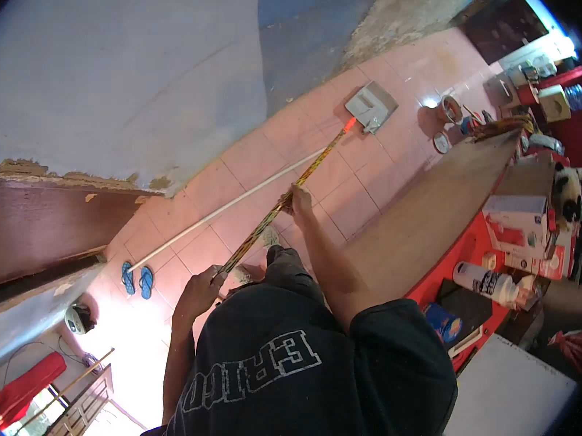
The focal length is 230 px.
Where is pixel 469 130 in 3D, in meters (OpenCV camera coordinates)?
(1.465, -0.704, 1.285)

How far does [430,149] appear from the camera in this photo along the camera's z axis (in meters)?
1.414

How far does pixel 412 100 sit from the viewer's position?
1.361 m

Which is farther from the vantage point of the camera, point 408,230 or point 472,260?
point 408,230

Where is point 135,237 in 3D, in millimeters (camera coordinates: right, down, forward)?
(-998, 122, 1198)

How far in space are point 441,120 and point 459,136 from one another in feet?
0.857

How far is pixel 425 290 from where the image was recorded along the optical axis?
1.863ft

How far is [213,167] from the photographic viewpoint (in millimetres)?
1243

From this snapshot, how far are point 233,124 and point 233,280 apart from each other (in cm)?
85.3

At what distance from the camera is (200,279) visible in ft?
1.406

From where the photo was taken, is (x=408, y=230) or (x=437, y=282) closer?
(x=437, y=282)

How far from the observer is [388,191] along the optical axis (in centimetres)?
138.7

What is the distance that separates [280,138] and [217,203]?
1.748 feet

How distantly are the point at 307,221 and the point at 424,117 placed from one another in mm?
1473

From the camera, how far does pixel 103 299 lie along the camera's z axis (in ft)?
3.727

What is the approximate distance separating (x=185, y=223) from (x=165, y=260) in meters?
0.286

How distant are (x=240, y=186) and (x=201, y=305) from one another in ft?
3.124

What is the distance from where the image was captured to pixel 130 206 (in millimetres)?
1093

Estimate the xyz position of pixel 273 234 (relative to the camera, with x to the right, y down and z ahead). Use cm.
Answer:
(-10.2, 9.7, 128.5)

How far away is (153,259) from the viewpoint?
4.043 feet
